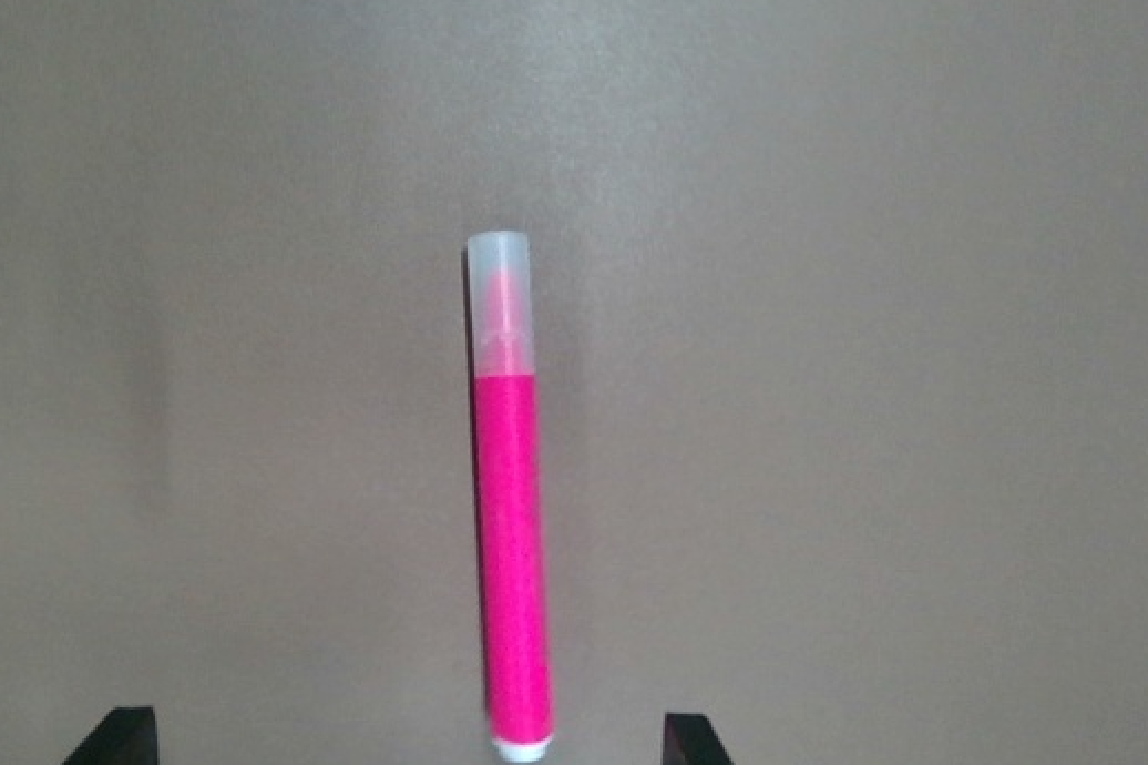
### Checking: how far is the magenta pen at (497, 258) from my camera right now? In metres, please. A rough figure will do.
0.21 m

